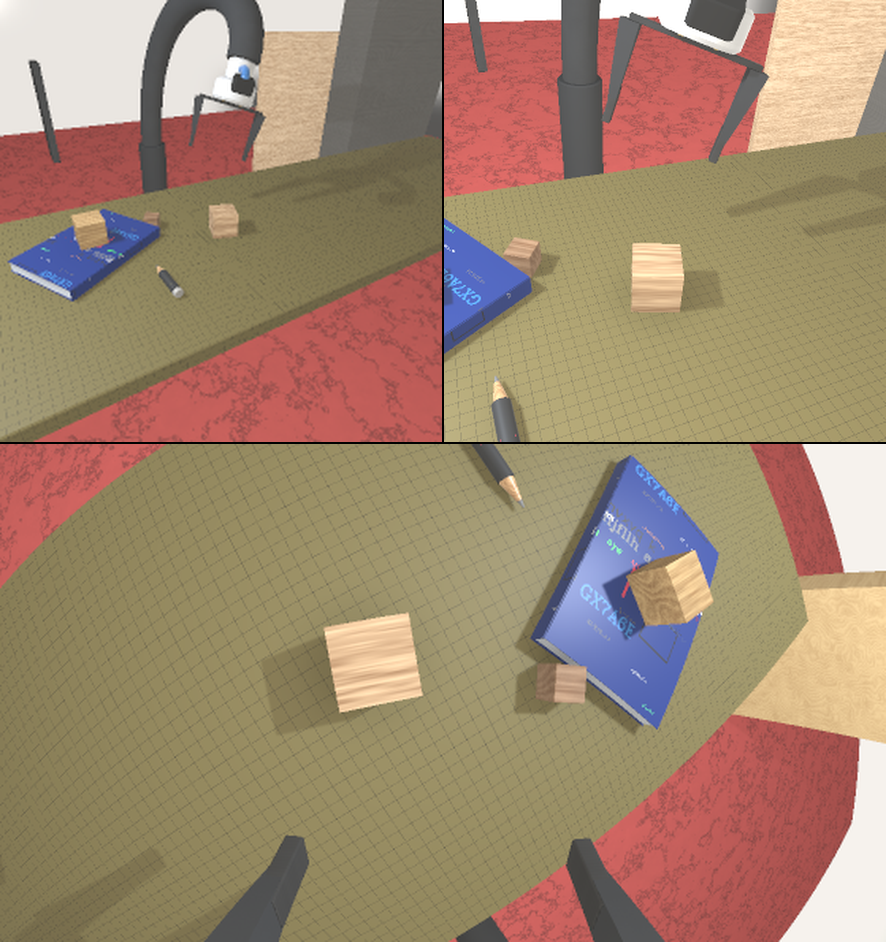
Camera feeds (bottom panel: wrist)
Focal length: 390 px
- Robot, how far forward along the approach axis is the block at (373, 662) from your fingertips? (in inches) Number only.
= 4.0
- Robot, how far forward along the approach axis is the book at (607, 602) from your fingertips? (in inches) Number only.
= 7.6
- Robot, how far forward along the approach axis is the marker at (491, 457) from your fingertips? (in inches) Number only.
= 7.8
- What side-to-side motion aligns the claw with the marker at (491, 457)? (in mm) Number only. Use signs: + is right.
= 42
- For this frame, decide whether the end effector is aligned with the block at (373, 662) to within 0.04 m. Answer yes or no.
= No
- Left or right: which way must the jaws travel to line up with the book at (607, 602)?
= right
